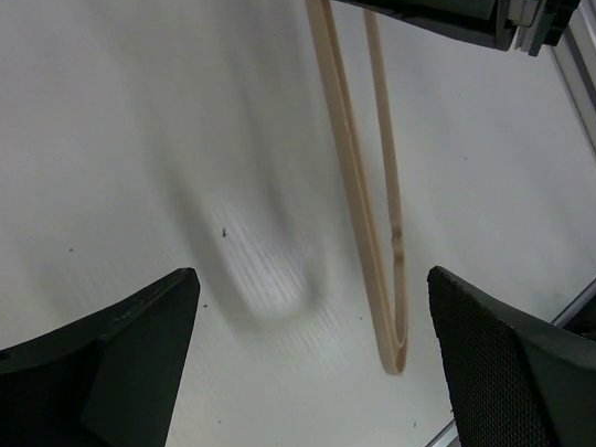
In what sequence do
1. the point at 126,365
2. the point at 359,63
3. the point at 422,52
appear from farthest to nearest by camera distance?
the point at 422,52 → the point at 359,63 → the point at 126,365

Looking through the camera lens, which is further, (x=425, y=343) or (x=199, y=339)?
(x=425, y=343)

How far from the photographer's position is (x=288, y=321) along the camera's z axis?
0.958 ft

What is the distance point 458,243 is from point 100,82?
0.291m

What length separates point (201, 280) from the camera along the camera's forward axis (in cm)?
27.2

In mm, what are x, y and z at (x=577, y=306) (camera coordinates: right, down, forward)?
(271, 80, 408)

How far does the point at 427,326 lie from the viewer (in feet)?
1.110

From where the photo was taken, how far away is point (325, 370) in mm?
299

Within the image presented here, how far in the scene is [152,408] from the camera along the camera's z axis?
0.362ft

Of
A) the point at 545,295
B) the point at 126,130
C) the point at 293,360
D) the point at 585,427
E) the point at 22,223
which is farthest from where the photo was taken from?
the point at 545,295

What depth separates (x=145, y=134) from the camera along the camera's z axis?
26.7cm

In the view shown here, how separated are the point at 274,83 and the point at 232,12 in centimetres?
5.5

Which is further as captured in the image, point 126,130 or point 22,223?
point 126,130

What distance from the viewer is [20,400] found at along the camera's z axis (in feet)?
0.204

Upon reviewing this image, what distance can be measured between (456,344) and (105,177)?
8.56 inches

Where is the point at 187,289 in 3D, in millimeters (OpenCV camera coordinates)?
(-36, 21, 139)

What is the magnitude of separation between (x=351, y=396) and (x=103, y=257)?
0.191 meters

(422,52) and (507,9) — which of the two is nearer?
(507,9)

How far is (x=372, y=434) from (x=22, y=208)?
27.1cm

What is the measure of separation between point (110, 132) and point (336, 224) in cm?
16.0

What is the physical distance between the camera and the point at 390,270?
0.329 m

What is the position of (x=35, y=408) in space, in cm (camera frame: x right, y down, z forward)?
(-4.0, 2.8, 6.6)

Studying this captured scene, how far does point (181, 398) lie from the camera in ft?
0.854
